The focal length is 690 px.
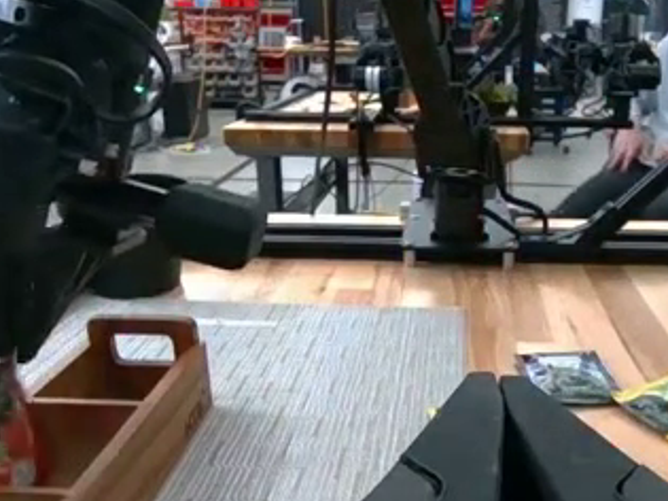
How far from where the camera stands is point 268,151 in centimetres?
166.5

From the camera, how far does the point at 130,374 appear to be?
1.546ft

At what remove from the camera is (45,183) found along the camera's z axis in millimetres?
288

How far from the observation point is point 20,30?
0.969ft

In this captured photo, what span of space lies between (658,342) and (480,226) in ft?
0.855

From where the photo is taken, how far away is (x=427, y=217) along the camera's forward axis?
0.804 m

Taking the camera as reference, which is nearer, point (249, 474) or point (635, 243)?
point (249, 474)

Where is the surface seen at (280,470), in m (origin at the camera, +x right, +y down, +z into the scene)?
(-0.030, 0.128, 0.402)

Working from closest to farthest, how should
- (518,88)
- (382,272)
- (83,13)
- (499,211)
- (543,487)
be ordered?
(543,487) → (83,13) → (382,272) → (499,211) → (518,88)

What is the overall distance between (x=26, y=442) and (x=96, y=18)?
20.6 centimetres

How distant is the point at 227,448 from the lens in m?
0.429

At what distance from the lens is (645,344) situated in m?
0.531

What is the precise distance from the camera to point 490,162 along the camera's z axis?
731 mm

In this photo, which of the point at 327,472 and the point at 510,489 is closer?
the point at 510,489

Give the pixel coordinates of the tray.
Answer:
[83, 444]

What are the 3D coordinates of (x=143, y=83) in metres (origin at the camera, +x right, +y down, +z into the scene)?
(-0.081, -0.072, 0.320)

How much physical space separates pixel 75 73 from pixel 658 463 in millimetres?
365

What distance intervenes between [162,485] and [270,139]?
51.64 inches
